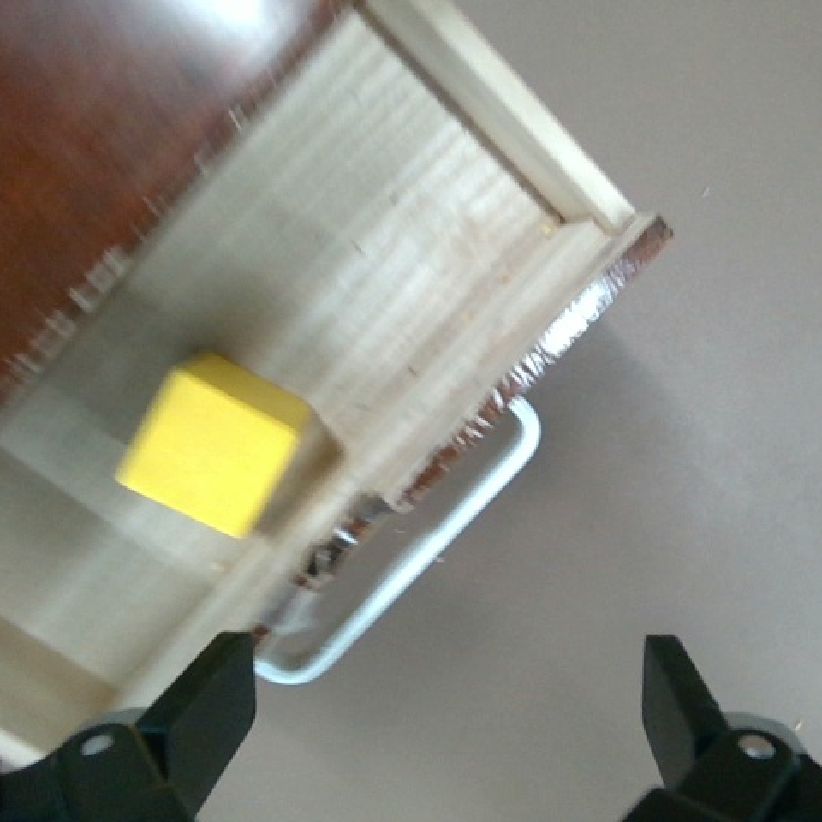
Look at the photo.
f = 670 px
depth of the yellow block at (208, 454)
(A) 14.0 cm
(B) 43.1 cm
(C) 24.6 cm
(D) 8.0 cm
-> (C)
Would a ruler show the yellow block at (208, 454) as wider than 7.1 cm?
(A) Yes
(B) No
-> (B)
